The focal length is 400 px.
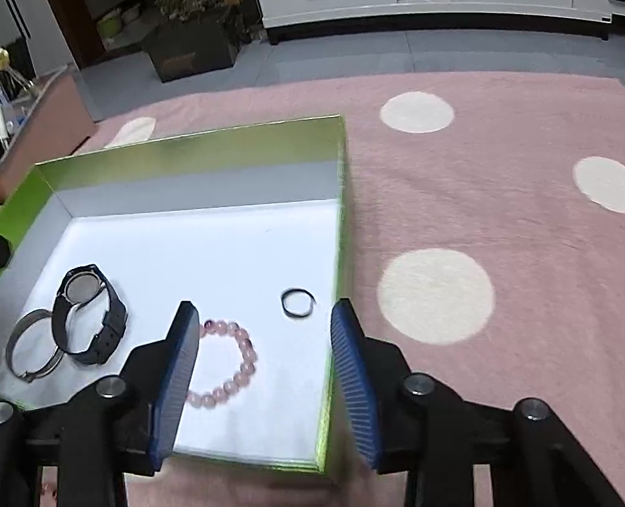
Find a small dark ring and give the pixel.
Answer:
(297, 303)

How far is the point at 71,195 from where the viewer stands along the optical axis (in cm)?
31.1

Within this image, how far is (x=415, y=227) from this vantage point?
269 mm

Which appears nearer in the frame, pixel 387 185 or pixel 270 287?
pixel 270 287

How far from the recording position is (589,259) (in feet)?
0.730

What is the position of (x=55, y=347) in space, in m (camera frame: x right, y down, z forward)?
(-0.186, 0.075, 0.242)

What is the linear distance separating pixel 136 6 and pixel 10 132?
10.788 feet

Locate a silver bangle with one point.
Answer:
(34, 354)

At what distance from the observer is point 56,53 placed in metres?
2.013

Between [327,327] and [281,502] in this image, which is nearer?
[281,502]

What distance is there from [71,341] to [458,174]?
319 mm

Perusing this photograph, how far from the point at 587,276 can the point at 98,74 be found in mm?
2510

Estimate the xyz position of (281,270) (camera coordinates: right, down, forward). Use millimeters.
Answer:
(-21, 11, 263)

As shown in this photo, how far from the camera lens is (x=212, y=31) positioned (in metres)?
1.425

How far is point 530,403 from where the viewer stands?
75 mm

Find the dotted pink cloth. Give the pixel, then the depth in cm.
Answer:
(531, 242), 24.2 cm

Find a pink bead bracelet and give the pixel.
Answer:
(231, 364)

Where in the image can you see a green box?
[182,150]

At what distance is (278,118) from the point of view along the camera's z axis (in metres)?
0.387

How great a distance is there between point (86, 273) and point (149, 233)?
6.8 centimetres

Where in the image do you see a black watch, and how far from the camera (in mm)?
(93, 317), 259 mm

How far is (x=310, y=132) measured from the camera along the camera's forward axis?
9.84 inches
